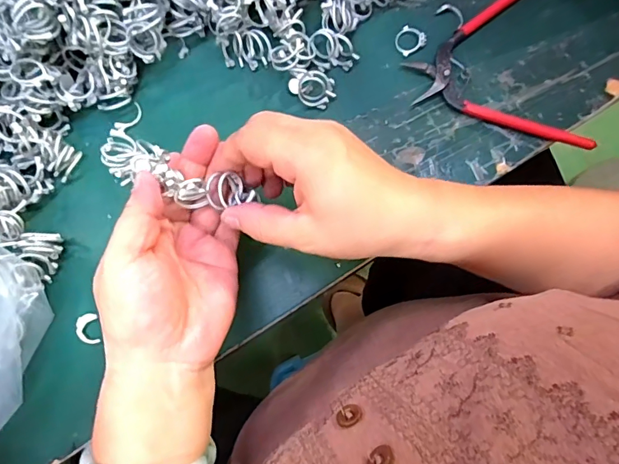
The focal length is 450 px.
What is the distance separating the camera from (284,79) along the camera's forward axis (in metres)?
0.353

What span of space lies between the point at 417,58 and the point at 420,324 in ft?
0.675

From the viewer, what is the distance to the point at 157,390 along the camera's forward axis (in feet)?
0.727

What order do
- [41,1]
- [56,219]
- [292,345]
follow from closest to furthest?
[41,1]
[56,219]
[292,345]

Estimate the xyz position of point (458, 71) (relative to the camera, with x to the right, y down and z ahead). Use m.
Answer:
(0.115, -0.123, 0.346)

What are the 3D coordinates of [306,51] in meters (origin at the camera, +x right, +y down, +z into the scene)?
(-0.002, -0.142, 0.355)

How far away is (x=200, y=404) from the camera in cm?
23.6

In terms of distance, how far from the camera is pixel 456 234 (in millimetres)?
242

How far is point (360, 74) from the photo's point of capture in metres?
0.357

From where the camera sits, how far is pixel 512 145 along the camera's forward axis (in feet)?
1.104

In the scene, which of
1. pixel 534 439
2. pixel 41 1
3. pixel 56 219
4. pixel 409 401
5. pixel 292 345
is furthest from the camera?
pixel 292 345

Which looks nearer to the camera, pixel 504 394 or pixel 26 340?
pixel 504 394

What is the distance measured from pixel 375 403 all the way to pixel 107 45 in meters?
0.302

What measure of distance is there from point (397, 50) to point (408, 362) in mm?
252

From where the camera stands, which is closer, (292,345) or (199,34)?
(199,34)

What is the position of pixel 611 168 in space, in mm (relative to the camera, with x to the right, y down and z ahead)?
(718, -150, 1052)

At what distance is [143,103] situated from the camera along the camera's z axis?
360 mm

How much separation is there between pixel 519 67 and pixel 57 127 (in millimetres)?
361

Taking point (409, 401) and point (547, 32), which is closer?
point (409, 401)

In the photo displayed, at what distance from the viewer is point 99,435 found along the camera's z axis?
0.742 ft

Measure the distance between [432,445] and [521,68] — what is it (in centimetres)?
30.1

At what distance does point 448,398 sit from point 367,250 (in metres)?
0.086

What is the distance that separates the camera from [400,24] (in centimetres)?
36.0
